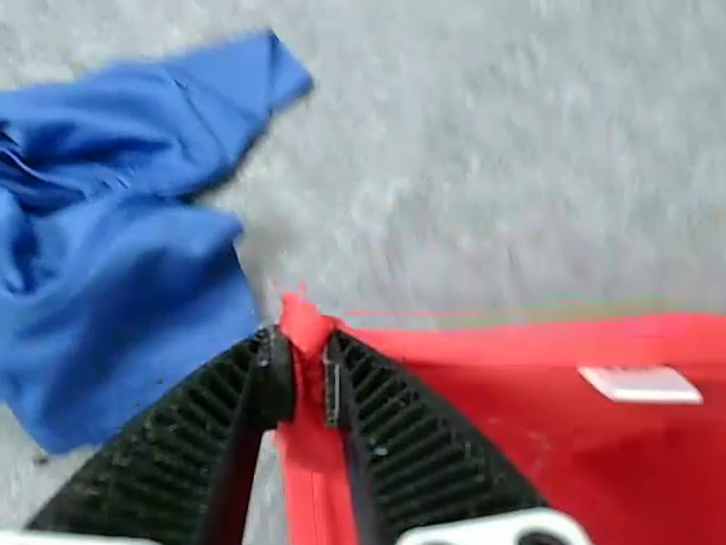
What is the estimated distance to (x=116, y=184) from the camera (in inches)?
12.31

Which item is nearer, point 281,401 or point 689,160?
point 281,401

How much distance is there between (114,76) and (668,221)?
302 millimetres

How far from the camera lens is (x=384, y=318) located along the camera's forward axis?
0.324 meters

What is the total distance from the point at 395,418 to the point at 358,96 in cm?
29.6

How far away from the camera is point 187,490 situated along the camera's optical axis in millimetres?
87

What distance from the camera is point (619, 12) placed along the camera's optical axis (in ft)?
1.324

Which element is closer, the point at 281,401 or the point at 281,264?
the point at 281,401

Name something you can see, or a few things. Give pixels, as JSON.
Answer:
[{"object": "crumpled blue shirt", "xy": [62, 260]}, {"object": "red shirt", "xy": [561, 474]}]

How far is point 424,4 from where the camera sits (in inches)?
15.63

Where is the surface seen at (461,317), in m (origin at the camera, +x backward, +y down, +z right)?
(-0.327, 0.022, 0.049)

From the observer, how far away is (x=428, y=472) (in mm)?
92

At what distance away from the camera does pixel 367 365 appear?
120 millimetres

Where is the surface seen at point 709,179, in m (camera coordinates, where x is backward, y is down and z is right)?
(-0.364, -0.051, 0.188)

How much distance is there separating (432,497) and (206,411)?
3.9 centimetres

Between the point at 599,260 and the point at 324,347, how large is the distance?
0.248m

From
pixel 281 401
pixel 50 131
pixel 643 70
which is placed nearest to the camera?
pixel 281 401

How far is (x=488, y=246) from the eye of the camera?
0.342 m
